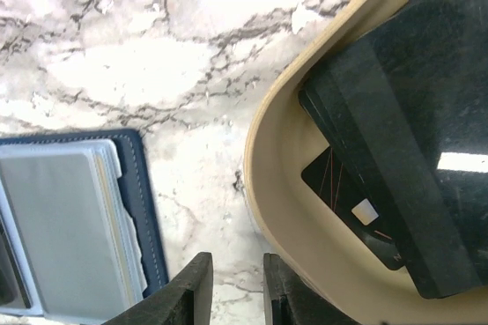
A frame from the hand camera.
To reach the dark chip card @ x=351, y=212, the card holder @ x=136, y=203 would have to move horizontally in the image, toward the right.
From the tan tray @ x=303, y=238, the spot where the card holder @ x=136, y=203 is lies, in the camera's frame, 7.1 cm left, 1.3 cm up and 3.9 cm forward.
